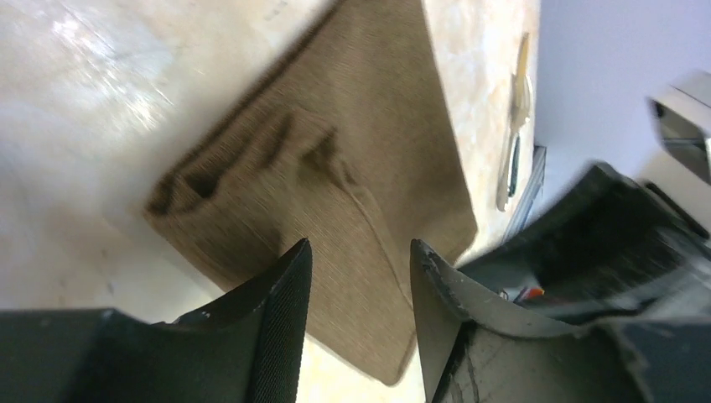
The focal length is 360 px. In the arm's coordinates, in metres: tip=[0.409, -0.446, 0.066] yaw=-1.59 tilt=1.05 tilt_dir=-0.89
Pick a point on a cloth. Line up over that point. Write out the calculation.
Cloth: pixel (327, 165)
Where the gripper would land: (297, 228)
Gap right in the image ≈ 0.019 m
Gap up in the image ≈ 0.027 m
Image right, in the arm's axes = (cos(yaw), sin(yaw)) = (cos(-1.59), sin(-1.59)) = (-0.019, -1.000)
Image up, in the arm's axes = (-sin(yaw), cos(yaw)) = (1.000, -0.019)
Move = gap right × image right + gap up × image up = 0.019 × (-0.019, -1.000) + 0.027 × (1.000, -0.019) = (0.027, -0.020) m
New position = tip + move = (0.409, -0.446) + (0.027, -0.020) = (0.436, -0.466) m
Length of the move = √(0.027² + (-0.020)²) = 0.034 m
Already lined up (within 0.02 m)? 0.034 ≥ 0.02, so no
